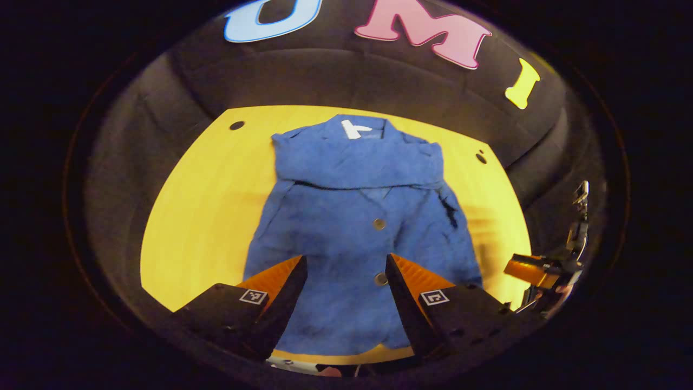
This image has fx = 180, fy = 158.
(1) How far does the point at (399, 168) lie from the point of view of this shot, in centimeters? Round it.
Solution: 36 cm or so.
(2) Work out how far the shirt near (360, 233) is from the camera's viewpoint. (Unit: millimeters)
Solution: Around 275 mm.
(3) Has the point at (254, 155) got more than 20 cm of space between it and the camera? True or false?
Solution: true
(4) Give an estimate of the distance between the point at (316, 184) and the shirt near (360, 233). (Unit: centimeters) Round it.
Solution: Just about 13 cm.
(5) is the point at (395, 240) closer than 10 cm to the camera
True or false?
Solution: false
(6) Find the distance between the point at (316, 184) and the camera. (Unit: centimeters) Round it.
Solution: I'd say 32 cm.
